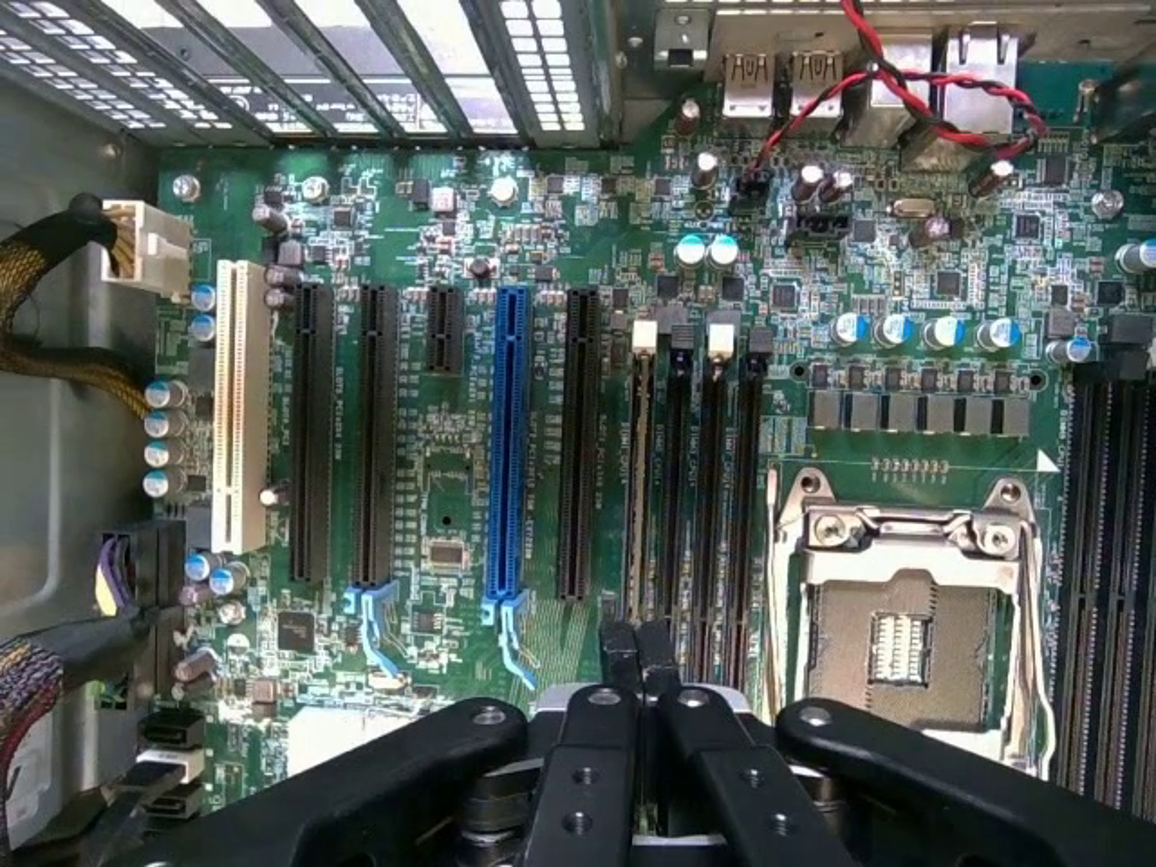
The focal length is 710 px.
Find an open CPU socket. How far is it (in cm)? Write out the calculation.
Pixel: (902, 624)
Edge pixels: (770, 615), (1041, 627)
Apparent size = sqrt((1041 - 770)^2 + (627 - 615)^2) = 271 px
Physical size ≈ 7.5 cm
Depth = focal length * physical size / apparent size = 710 * 7.5 / 271 = 19.6 cm
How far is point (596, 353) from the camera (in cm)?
20.7
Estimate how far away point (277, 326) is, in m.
0.218
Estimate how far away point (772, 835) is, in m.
0.073
